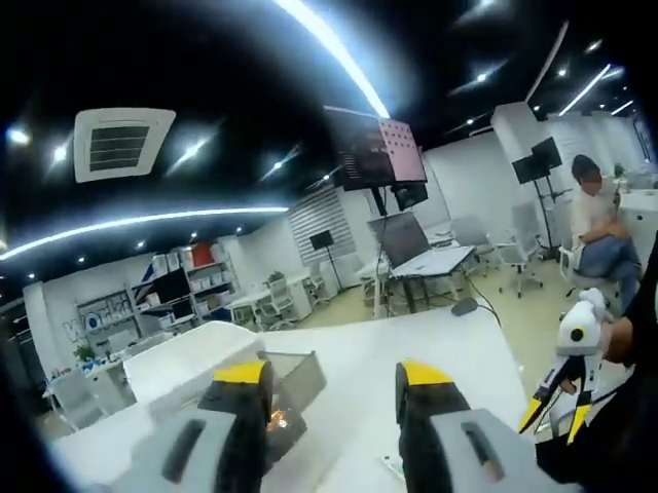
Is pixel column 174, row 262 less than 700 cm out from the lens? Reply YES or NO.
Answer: YES
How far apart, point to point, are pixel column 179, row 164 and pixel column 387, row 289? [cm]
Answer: 317.0
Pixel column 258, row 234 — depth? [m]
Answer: 5.892
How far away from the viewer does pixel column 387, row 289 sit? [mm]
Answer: 2674
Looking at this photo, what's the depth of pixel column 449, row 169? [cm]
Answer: 378.0
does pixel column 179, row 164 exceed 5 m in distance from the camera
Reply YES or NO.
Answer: NO
